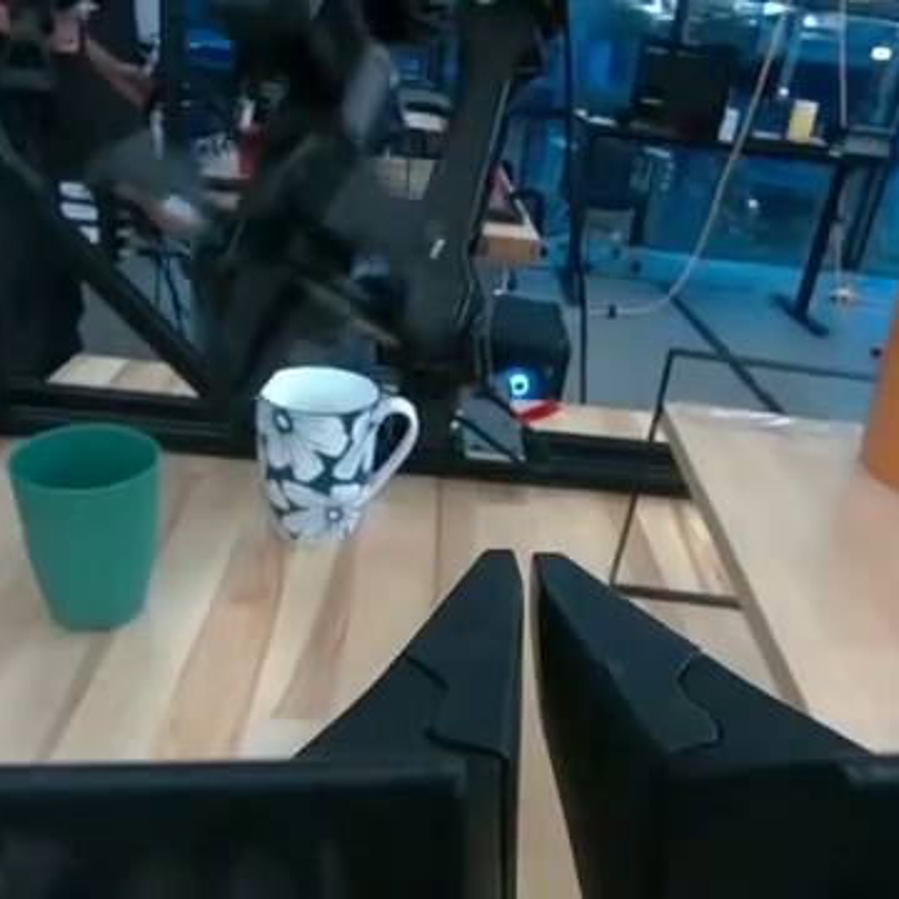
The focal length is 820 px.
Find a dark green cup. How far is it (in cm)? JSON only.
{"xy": [83, 540], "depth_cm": 42.9}
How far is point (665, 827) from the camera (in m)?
0.061
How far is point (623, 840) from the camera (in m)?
0.071
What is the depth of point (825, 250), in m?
4.564
